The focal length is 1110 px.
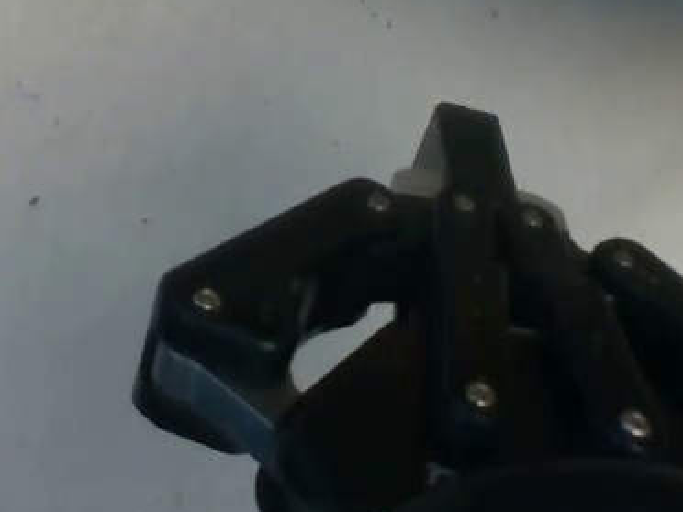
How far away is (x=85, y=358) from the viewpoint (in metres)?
0.404

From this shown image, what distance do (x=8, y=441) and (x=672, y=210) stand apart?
26.0 centimetres

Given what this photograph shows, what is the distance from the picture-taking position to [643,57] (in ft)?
1.275

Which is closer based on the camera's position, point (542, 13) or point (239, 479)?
point (542, 13)

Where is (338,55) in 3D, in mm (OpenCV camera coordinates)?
(-1, -66, 373)

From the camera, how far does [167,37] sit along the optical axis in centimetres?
36.3

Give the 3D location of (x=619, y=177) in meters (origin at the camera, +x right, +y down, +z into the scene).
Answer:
(0.099, -0.028, 0.406)

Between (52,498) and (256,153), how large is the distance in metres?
0.159

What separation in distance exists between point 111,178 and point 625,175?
0.181 m

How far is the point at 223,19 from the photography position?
0.363m

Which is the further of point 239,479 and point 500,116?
point 239,479

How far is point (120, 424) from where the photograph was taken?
0.417m

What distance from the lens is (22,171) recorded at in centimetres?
37.4

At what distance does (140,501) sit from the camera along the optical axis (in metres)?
0.433

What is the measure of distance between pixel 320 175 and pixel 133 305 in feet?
0.269

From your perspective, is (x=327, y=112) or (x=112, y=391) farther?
(x=112, y=391)

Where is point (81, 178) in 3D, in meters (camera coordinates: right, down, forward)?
(-0.088, -0.026, 0.377)

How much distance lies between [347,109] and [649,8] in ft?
0.345

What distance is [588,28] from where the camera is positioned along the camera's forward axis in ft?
1.253

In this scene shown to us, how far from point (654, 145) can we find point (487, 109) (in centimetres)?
6.3

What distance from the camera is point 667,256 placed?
422 millimetres
